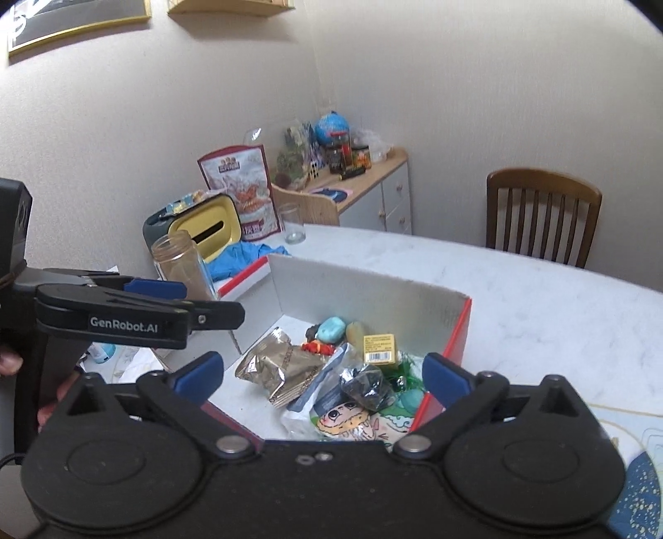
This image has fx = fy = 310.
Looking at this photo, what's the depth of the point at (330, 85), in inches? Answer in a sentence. The point at (330, 85) sits 43.6 in from the camera.
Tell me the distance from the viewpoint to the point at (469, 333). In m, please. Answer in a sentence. The depth of the point at (469, 333) is 0.382 m.
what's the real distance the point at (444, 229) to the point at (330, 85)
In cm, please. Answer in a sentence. A straight line from the point at (444, 229) to the point at (330, 85) would be 78.5 cm long.
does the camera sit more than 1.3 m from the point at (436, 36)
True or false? False.
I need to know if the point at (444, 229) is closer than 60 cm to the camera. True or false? False.
